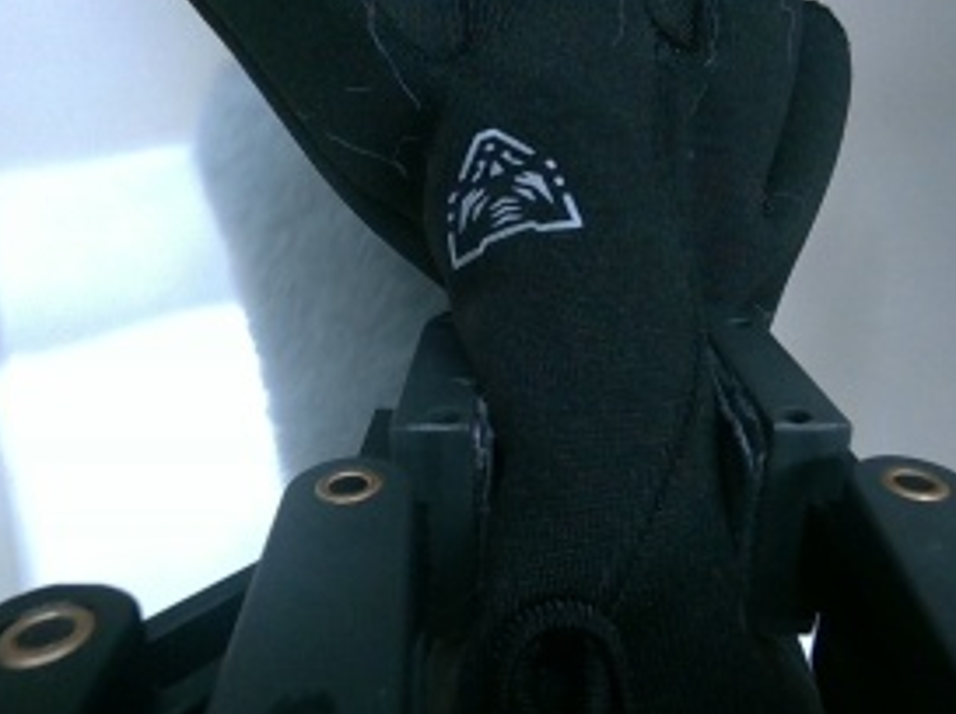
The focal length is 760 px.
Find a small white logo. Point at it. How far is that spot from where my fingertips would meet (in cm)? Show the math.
Where the fingertips would meet: at (603, 395), depth: about 11.2 cm
Small white logo: at (506, 197), depth: about 9.3 cm
Ahead = object depth - fingertip depth = 9.3 - 11.2 = -1.9 cm
Right of the fingertips: about -1.4 cm
Down from the fingertips: about -2.5 cm
Total distance = sqrt(ahead^2 + right^2 + down^2) = sqrt((-1.9)^2 + (-1.4)^2 + (-2.5)^2) = 3.4 cm
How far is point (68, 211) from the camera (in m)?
0.22
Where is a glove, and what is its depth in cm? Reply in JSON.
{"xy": [537, 110], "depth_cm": 9.5}
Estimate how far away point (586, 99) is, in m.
0.10
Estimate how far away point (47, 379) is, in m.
0.20
